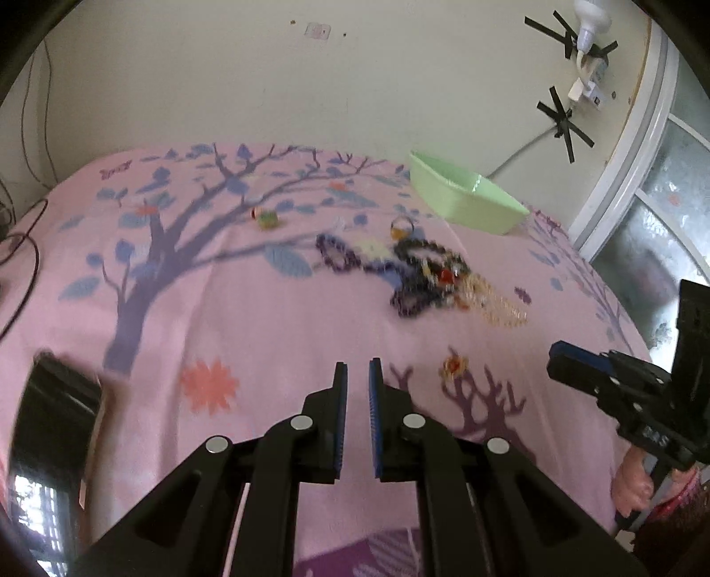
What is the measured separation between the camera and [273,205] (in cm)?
25.6

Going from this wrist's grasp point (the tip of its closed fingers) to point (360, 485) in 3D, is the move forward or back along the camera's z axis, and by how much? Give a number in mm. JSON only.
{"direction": "back", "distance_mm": 19}

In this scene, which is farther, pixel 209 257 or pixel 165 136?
pixel 165 136

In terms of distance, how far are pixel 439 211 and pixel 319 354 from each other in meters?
0.273

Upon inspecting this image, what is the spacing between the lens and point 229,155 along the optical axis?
0.340 metres

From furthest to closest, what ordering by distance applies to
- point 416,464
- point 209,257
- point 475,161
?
point 475,161, point 209,257, point 416,464

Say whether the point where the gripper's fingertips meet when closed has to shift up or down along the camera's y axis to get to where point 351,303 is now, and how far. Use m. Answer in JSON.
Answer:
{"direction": "up", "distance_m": 0.034}

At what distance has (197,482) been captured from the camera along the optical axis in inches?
2.01

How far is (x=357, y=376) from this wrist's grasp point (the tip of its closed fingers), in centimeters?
2.4

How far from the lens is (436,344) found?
0.184 meters

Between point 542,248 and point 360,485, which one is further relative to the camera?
point 542,248

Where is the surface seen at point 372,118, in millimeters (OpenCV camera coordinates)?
(28, -296, 367)

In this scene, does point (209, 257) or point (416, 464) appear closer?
point (416, 464)

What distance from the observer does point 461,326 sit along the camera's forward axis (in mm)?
203

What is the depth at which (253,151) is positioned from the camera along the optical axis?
0.365 meters

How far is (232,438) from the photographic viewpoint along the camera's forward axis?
110 mm

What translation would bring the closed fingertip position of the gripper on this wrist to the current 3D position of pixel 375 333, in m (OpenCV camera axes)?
(0.013, -0.015, 0.047)

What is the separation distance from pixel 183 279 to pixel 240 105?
328 mm

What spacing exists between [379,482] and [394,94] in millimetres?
475

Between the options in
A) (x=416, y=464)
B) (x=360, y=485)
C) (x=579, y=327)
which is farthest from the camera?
(x=579, y=327)

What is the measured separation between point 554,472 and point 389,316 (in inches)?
6.95

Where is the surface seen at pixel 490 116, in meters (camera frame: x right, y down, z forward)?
(0.244, -0.338, 0.365)

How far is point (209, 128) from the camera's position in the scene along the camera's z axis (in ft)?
1.070

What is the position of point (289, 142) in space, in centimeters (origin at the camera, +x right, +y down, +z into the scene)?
(-10.7, -26.1, 38.1)

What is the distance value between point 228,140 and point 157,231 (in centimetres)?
26.2

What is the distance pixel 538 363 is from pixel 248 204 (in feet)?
1.025

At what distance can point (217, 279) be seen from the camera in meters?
0.173
